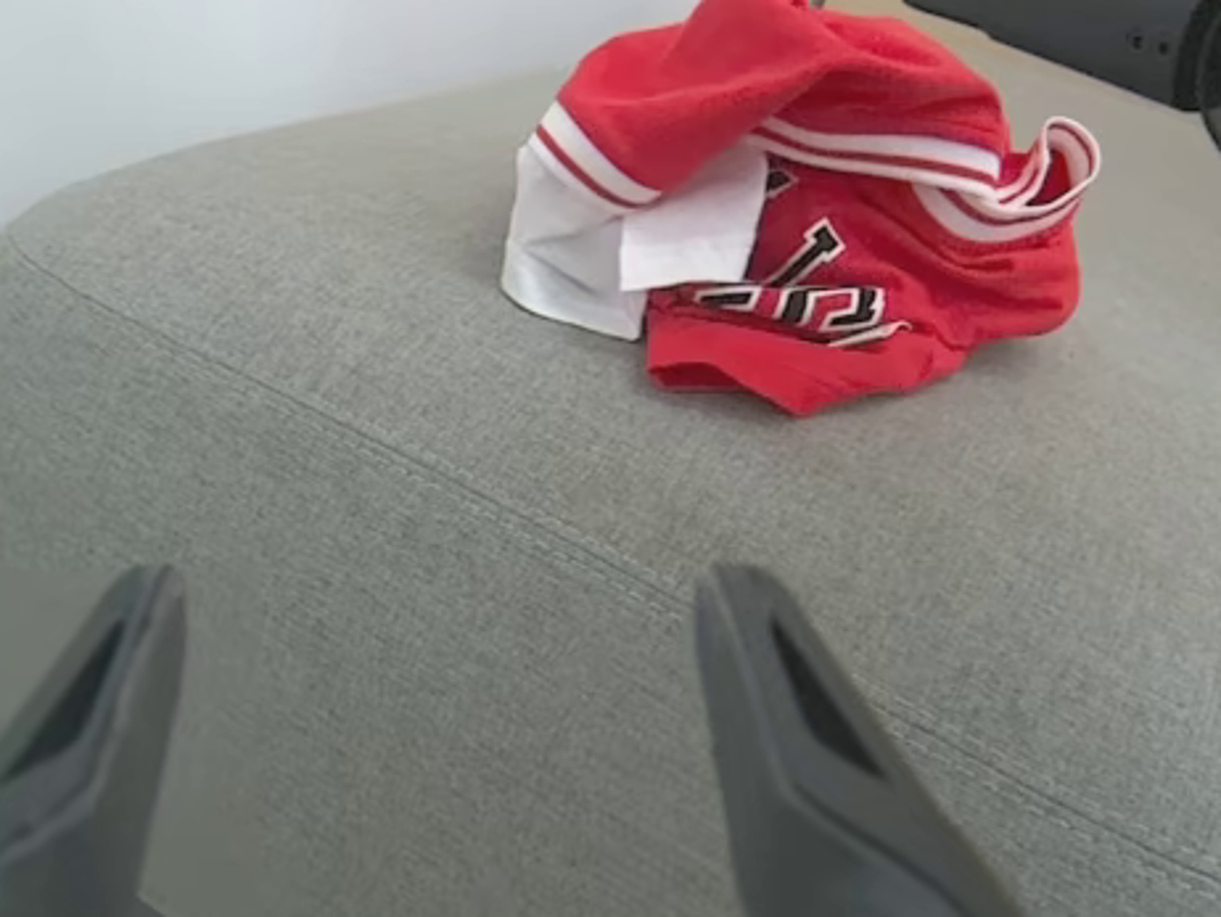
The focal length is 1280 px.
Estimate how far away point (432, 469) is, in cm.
39.7
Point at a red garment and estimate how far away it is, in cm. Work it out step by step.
Position in the image: (812, 191)
Edge pixels: (567, 82), (1022, 340)
Size in the image = sqrt((1022 - 567)**2 + (340 - 82)**2) = 523 px
Actual size ~ 18.3 cm
Distance from the camera = focal length * actual size / size in the image = 1280 * 18.3 / 523 = 44.8 cm
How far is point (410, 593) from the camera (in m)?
0.393
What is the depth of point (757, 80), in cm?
38.8
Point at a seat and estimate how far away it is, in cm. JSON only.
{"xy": [590, 617], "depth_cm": 37.6}
